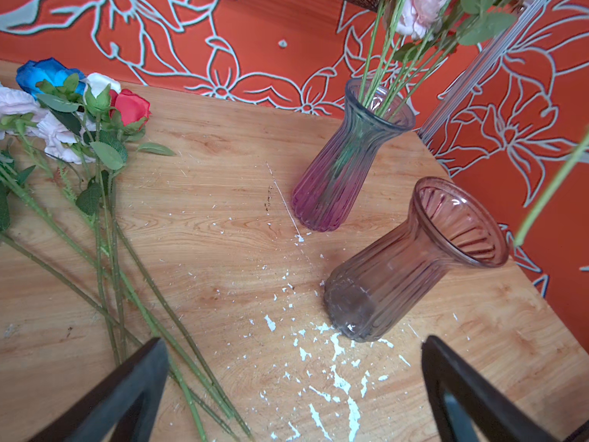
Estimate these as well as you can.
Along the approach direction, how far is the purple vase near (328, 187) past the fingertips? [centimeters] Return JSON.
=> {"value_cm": 31}
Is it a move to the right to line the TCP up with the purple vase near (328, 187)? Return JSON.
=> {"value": true}
